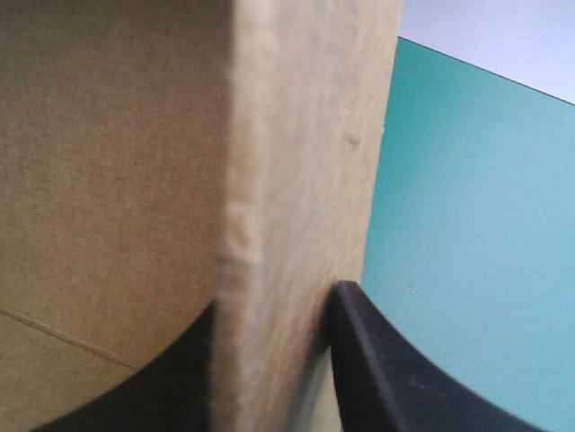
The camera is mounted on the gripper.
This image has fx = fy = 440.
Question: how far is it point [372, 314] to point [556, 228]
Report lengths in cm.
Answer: 39.4 cm

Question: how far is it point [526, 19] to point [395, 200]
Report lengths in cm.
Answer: 29.6 cm

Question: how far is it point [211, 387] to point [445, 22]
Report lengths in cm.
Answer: 58.4 cm

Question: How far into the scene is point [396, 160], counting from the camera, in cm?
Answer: 47.6 cm

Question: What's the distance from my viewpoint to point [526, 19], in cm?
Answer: 54.3 cm

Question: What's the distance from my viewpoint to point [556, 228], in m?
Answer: 0.417 m

